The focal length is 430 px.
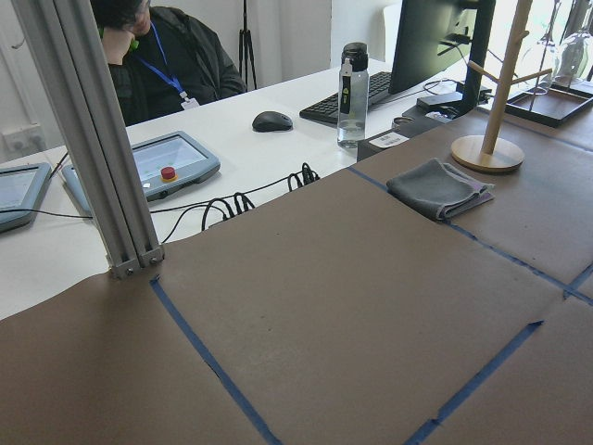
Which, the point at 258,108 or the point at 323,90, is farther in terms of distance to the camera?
the point at 323,90

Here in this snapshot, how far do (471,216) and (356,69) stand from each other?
46.6 centimetres

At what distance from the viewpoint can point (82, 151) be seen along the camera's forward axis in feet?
1.49

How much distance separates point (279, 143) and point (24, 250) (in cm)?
60.9

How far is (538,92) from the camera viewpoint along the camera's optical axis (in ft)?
3.39

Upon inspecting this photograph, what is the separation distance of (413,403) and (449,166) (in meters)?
0.46

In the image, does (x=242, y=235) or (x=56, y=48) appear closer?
(x=56, y=48)

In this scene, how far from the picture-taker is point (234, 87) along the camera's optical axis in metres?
1.66

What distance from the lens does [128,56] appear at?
1369 mm

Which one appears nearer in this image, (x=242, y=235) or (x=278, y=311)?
(x=278, y=311)

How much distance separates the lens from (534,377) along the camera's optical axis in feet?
1.42

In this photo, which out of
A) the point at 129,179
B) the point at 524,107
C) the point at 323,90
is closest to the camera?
the point at 129,179

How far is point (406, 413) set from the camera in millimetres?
406

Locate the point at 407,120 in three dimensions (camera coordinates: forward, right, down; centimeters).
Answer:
(110.7, 28.3, -26.7)

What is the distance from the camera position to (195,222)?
82.3 cm

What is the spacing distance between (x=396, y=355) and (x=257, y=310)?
16.7 cm

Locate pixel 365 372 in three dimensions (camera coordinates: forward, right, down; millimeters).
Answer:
(442, 70, 151)

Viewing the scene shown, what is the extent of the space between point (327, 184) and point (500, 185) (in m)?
0.29

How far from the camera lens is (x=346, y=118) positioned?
102.1 centimetres

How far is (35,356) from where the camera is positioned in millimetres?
468

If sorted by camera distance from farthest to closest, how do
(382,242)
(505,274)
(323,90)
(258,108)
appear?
1. (323,90)
2. (258,108)
3. (382,242)
4. (505,274)

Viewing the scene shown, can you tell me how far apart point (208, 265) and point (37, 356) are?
0.712 ft

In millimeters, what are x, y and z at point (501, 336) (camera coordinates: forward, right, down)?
(475, 226, 122)
